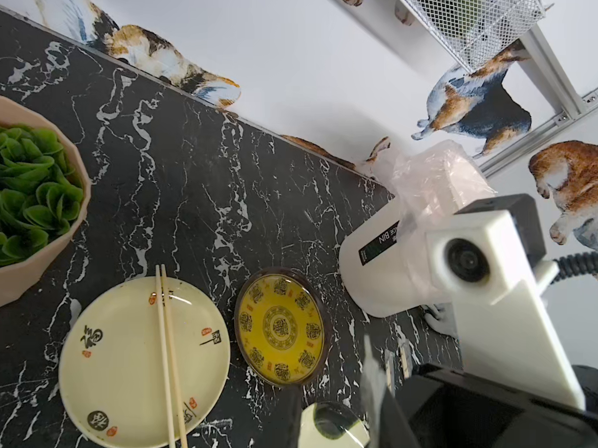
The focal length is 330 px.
Question: What's the length of the vector from point (570,294) to point (106,130)?
[A] 457 millimetres [B] 1701 millimetres [C] 882 millimetres
Answer: [C] 882 millimetres

Question: What is the depth value of point (154,50)?
[A] 315 millimetres [B] 532 millimetres
Answer: [B] 532 millimetres

Question: Straight-line distance, point (154,50) to point (336,286)?
[A] 239 millimetres [B] 452 millimetres
Answer: [B] 452 millimetres

Question: What's the spatial distance between point (119,75) and point (564,6)?
[A] 721 millimetres [B] 1280 millimetres [C] 4033 millimetres [D] 2273 millimetres
Answer: [A] 721 millimetres

Question: depth of point (564,6)
[A] 1439 millimetres [B] 852 millimetres [C] 2432 millimetres [D] 504 millimetres
Answer: [D] 504 millimetres

Question: So how far away from us is point (85,134) in this picture?
[A] 291 millimetres [B] 417 millimetres [C] 599 millimetres
Answer: [B] 417 millimetres

